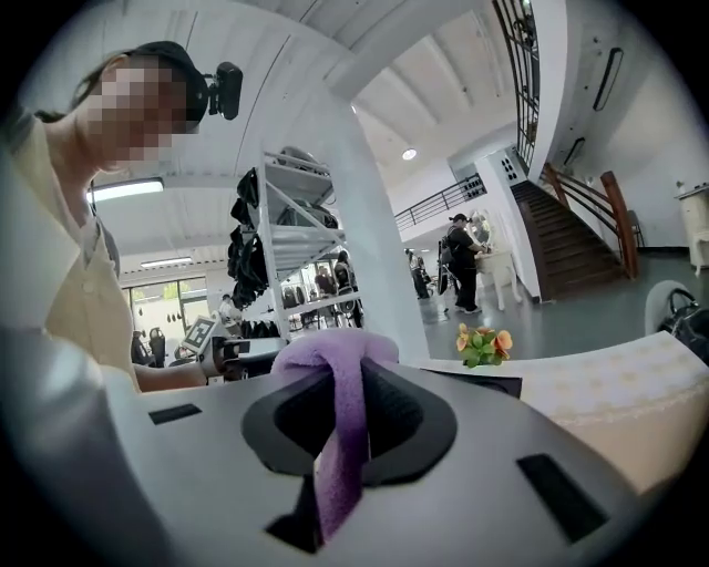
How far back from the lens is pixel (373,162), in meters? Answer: approx. 0.996 meters
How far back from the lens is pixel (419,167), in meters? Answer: approx. 5.289 meters
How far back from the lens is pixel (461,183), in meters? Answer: approx. 4.590 meters
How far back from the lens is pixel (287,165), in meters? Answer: approx. 0.897 meters
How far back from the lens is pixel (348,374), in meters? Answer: approx. 0.090 meters
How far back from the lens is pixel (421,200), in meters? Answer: approx. 5.534 meters
